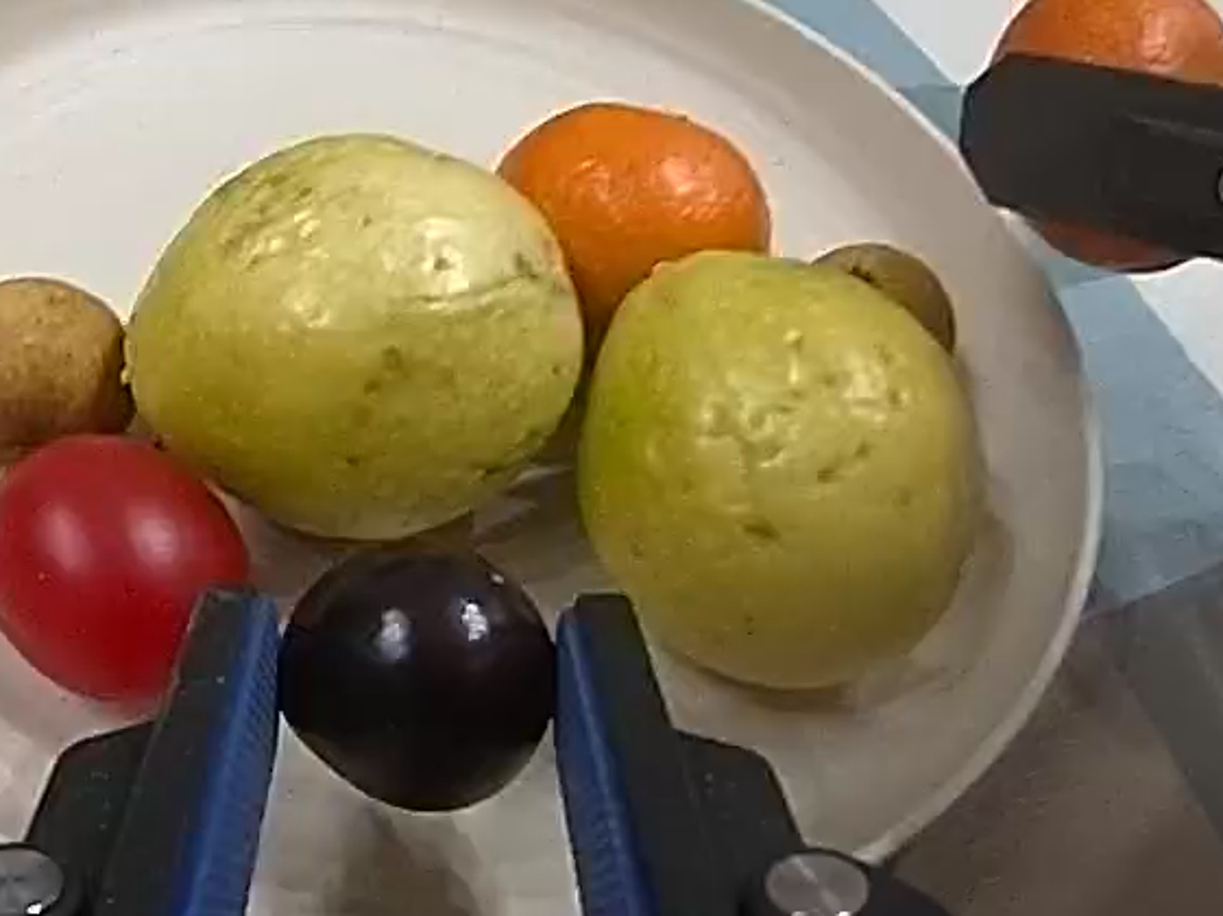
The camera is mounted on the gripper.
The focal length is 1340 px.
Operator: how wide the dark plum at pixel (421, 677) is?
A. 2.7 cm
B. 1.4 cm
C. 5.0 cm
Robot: A
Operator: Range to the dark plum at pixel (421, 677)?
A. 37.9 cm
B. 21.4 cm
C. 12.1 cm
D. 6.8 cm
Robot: C
